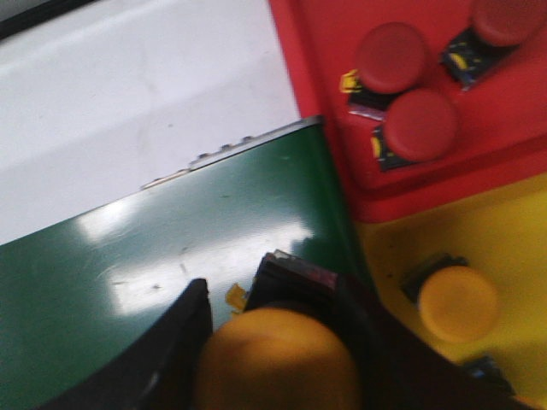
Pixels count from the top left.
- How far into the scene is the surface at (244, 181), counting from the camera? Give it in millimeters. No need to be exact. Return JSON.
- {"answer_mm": 236}
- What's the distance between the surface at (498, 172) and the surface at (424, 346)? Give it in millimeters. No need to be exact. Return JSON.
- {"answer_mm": 203}
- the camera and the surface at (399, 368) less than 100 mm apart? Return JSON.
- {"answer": true}
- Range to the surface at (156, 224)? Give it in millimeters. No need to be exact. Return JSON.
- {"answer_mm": 243}
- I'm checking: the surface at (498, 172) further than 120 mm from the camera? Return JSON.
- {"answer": true}
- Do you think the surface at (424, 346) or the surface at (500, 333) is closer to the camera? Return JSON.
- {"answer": "surface at (424, 346)"}
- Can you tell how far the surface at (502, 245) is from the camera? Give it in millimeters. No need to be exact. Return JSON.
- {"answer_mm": 277}
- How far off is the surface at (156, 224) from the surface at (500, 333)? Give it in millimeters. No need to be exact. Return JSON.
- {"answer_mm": 228}
